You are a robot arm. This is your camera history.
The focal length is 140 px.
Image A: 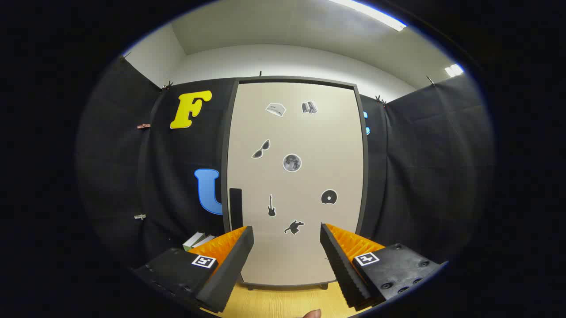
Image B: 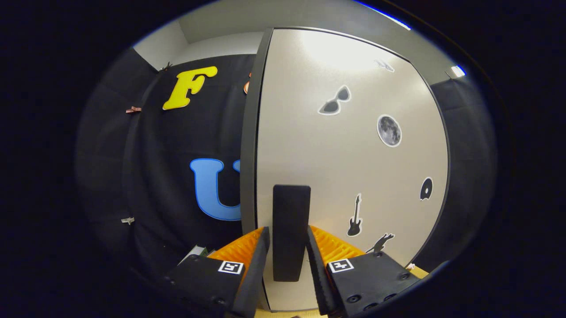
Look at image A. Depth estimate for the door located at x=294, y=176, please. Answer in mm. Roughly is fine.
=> 292 millimetres.
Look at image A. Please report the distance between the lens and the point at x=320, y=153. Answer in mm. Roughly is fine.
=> 298 millimetres.
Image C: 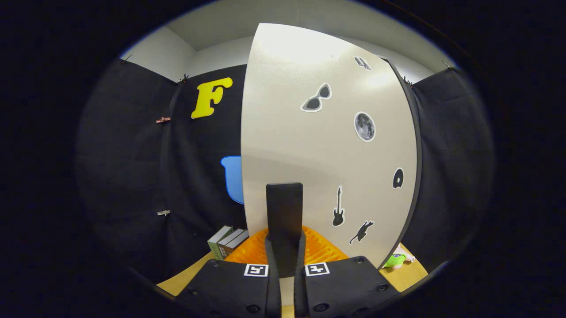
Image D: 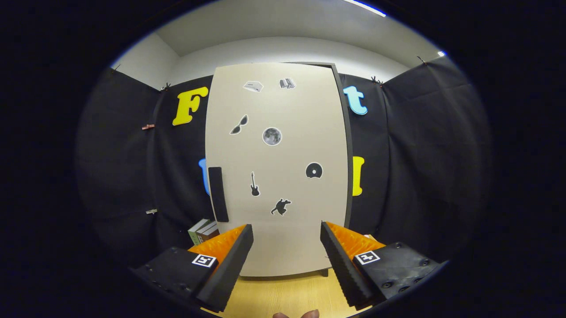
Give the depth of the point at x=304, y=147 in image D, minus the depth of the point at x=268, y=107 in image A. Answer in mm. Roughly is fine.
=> 57 millimetres.
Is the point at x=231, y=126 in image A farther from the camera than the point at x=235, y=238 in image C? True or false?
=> True.
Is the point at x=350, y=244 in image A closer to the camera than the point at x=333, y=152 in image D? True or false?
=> True.
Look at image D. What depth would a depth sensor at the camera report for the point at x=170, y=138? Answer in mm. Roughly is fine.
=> 809 millimetres.
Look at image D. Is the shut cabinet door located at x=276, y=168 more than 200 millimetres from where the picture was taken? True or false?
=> True.
